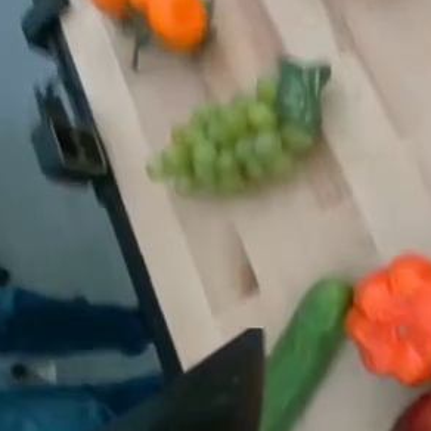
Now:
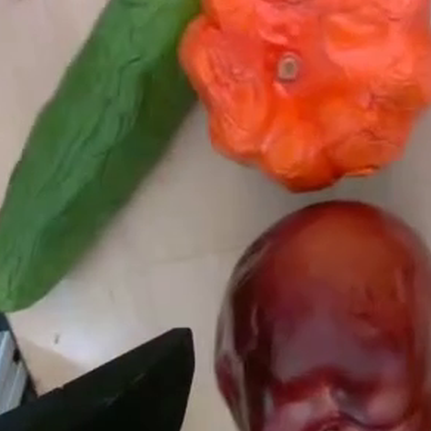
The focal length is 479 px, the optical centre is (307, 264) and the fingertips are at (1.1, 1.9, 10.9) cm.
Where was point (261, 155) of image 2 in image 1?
[395, 373]
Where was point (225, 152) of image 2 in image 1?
[375, 374]
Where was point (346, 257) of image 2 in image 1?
out of view
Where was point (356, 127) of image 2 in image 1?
out of view
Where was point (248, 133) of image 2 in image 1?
[386, 363]
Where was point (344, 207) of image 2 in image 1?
out of view
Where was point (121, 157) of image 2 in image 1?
[308, 381]
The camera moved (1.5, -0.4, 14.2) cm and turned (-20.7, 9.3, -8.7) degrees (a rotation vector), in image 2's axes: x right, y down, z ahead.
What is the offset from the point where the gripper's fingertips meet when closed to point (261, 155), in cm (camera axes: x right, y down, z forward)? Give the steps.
Match in image 1: (395, 373)
Lens distortion: small
Corrected for the turn = (395, 373) rotated by (20.7, -9.3, 8.7) degrees = (311, 203)
Disparity in x = 311 - 261 = 50 px
Pixels from centre = 311 - 307 = 4 px
Depth = (focal length * move right - pixels from centre * move ahead) / disparity = (479 * 1.5 - 4 * 14.2) / 50 = (718.5 - 56.8) / 50 = 661.7 / 50 = 13.2 cm
Right of the camera = (x - centre x) * depth / focal length = (261 - 307) * 13.2 / 479 = -1.3 cm
Down from the camera = (y - centre y) * depth / focal length = (155 - 264) * 13.2 / 479 = -3.0 cm
Offset = (right, down, depth) - fingertips = (-1.3, -3.0, 13.2) - (1.1, 1.9, 10.9) = (-2.4, -4.9, 2.3) cm
Between the fingers? no
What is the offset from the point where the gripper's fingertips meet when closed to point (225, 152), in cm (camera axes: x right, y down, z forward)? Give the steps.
Match in image 1: (375, 374)
Lens distortion: small
Corrected for the turn = (375, 374) rotated by (20.7, -9.3, 8.7) degrees = (292, 202)
Disparity in x = 292 - 225 = 67 px
Pixels from centre = 292 - 307 = -15 px
Depth = (focal length * move right - pixels from centre * move ahead) / disparity = (479 * 1.5 - (-15) * 14.2) / 67 = (718.5 - (-213)) / 67 = 931.5 / 67 = 13.9 cm
Right of the camera = (x - centre x) * depth / focal length = (225 - 307) * 13.9 / 479 = -2.4 cm
Down from the camera = (y - centre y) * depth / focal length = (152 - 264) * 13.9 / 479 = -3.3 cm
Offset = (right, down, depth) - fingertips = (-2.4, -3.3, 13.9) - (1.1, 1.9, 10.9) = (-3.5, -5.2, 3.0) cm
Between the fingers? no
